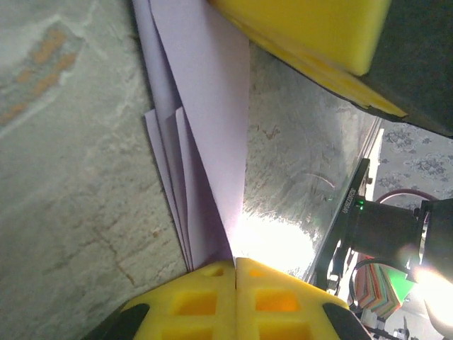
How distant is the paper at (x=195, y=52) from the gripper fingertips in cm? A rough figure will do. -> 7 cm
